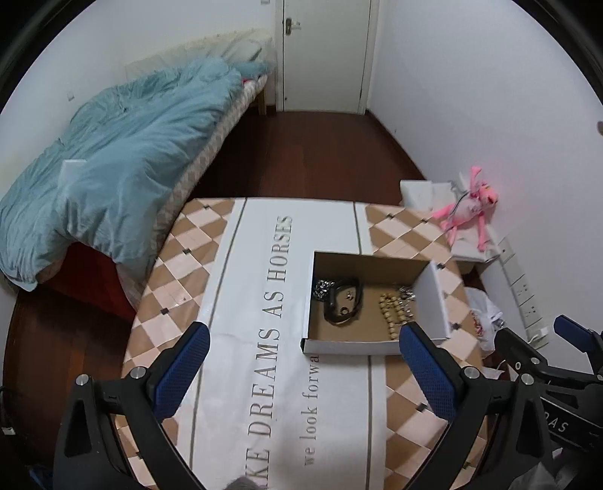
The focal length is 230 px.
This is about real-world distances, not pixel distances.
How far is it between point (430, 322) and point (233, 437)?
304 mm

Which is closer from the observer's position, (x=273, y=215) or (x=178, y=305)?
(x=178, y=305)

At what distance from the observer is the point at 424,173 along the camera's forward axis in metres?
1.236

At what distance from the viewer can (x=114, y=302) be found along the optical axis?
0.437m

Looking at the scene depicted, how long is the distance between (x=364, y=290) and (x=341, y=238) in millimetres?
110

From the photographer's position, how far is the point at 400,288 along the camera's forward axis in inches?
13.75

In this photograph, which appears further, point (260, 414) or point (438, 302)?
point (438, 302)

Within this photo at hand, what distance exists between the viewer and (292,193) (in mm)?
1194

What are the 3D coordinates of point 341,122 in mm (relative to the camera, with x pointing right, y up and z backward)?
(358, 1254, -1897)

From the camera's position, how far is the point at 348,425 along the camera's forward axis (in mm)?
230

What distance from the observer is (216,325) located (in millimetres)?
307

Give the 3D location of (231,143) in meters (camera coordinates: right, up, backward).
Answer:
(-0.555, 0.874, -1.576)

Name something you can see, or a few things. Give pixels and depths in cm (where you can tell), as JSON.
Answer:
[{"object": "diamond-patterned cloth", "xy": [241, 302], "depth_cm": 33.2}, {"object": "blue duvet", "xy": [114, 151]}, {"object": "pink plush toy", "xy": [471, 210], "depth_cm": 72.8}, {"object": "open cardboard box", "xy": [435, 305], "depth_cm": 27.4}, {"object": "black band", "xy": [343, 302]}, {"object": "closed door", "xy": [323, 52]}]

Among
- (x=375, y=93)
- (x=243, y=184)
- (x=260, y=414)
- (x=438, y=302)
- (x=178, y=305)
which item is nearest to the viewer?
(x=260, y=414)

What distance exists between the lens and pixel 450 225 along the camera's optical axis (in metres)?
0.799

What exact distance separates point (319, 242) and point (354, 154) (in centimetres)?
133.3

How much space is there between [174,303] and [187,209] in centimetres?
22.8

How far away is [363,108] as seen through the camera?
80.32 inches
